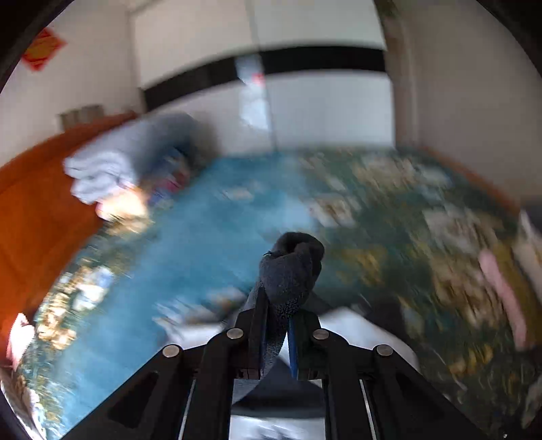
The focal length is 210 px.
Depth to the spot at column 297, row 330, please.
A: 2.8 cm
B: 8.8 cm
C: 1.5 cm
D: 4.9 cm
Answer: B: 8.8 cm
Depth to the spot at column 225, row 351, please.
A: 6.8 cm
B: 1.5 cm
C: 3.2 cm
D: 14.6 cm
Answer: A: 6.8 cm
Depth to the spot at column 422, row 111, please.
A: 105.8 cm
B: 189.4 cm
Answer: B: 189.4 cm
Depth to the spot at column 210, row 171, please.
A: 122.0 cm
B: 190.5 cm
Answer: A: 122.0 cm
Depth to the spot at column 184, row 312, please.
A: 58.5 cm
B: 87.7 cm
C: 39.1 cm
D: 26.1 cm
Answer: C: 39.1 cm
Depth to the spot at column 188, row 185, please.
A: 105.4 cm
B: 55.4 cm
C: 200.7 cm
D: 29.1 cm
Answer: A: 105.4 cm
